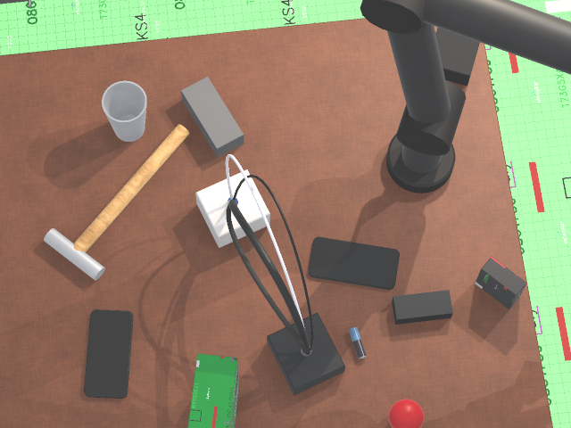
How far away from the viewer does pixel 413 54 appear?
7.589 feet

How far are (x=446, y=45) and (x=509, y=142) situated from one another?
2.821 feet

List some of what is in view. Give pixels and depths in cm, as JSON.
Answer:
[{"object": "block", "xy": [212, 117], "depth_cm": 273.0}]

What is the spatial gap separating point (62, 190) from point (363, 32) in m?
0.59

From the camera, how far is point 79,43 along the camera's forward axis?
12.020 feet

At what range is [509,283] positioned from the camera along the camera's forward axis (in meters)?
2.60

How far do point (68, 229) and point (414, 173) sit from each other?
0.58 metres

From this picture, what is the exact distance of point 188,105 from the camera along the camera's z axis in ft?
9.02

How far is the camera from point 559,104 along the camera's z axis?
11.910ft

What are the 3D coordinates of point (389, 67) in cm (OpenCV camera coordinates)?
(18.0, -25.4, 281.0)

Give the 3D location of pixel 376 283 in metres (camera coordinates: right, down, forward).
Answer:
(0.149, 0.114, 2.670)

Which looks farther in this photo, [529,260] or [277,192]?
[529,260]

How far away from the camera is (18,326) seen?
8.677ft

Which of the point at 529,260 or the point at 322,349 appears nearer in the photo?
the point at 322,349

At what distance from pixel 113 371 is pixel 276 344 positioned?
0.871ft

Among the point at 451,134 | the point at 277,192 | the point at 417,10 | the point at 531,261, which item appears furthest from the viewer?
the point at 531,261

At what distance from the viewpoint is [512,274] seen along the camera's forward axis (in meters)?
2.60

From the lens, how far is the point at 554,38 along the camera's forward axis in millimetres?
2185
